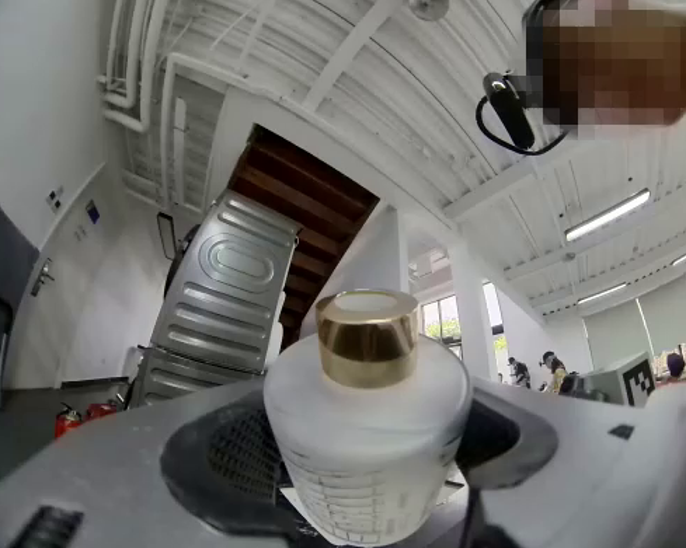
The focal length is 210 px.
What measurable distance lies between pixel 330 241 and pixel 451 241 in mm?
1349

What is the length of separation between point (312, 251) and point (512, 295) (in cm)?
344.7

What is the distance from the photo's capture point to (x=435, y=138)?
4.703 feet

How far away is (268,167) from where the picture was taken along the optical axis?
1659 mm

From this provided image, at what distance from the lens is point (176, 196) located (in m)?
1.977

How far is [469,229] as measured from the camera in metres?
2.294

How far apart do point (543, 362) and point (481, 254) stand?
5.924ft

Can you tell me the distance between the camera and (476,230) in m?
2.295

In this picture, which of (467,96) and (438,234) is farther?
(438,234)

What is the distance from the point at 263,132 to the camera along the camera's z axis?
1.513 metres

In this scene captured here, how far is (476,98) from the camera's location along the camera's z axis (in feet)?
3.546

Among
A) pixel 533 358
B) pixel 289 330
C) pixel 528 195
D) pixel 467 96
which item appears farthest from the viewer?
pixel 533 358

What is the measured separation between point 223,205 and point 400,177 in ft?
4.576

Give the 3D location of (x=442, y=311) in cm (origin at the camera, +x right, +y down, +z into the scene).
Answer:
(327.1, 127.4, 647.5)

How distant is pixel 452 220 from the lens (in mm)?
2028

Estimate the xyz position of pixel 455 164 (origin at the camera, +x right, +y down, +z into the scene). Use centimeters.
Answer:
(99.1, -99.0, 161.0)

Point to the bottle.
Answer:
[364,436]

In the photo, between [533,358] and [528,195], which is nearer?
[528,195]
